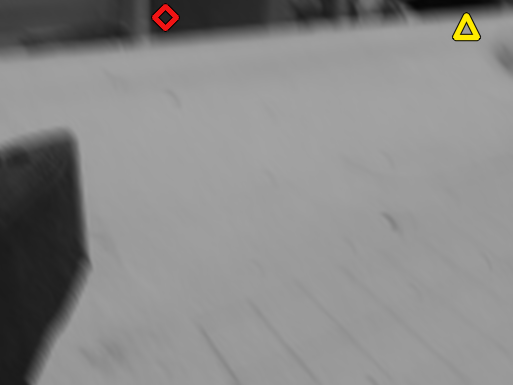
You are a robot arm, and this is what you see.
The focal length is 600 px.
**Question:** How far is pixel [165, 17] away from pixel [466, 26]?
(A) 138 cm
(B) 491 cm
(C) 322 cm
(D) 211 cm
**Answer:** (D) 211 cm

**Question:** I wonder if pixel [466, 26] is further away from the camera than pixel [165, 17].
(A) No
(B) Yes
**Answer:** (A) No

